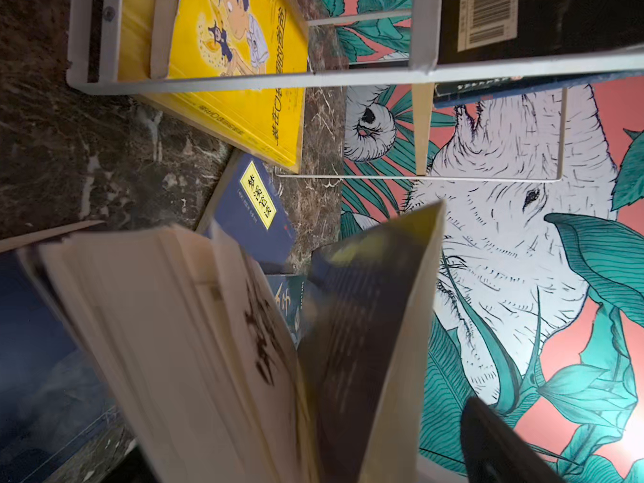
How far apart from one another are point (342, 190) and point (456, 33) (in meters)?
0.748

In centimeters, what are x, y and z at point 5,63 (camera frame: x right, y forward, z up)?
(-16.1, 16.2, 8.5)

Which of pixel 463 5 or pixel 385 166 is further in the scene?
pixel 385 166

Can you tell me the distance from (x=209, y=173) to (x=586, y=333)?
910 mm

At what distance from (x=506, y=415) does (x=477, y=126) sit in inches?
27.57

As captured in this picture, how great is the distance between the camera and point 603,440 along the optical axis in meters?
0.771

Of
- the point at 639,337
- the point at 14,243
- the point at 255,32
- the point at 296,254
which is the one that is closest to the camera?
the point at 14,243

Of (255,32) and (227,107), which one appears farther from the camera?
(255,32)

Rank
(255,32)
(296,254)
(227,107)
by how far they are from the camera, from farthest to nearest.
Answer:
1. (296,254)
2. (255,32)
3. (227,107)

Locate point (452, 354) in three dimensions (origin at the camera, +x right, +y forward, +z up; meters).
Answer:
(0.347, 0.860, -0.279)

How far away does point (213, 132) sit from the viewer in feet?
0.897

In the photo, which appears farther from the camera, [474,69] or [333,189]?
[333,189]

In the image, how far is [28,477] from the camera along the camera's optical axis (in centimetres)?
18.2

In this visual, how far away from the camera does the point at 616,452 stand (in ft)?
2.514

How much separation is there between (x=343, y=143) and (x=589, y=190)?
60.3 cm

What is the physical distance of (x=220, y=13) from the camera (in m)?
0.238

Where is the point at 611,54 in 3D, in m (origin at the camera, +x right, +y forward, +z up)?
(0.110, 0.118, 0.066)

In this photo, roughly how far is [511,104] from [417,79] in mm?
830

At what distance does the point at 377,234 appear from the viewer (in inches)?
4.33

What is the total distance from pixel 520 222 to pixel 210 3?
0.820 m

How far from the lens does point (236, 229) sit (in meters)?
0.357

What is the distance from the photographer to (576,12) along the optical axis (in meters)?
0.149

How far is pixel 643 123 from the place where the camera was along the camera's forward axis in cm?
71.7
